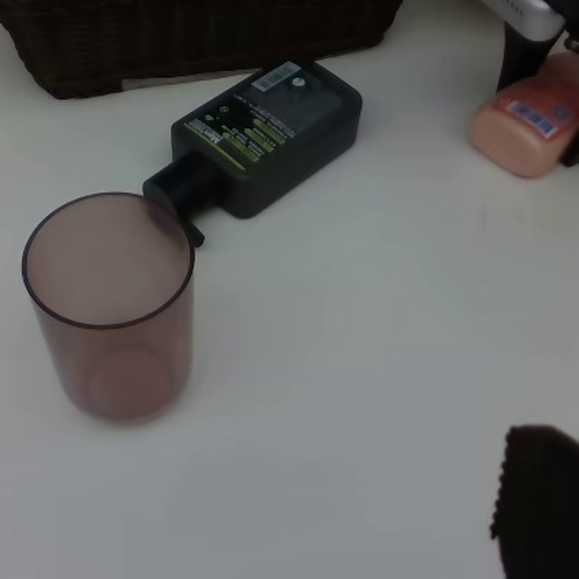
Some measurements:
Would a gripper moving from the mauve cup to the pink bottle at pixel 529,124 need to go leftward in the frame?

no

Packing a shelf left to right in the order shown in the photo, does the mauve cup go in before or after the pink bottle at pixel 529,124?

before

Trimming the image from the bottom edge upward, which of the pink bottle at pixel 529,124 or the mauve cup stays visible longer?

the pink bottle

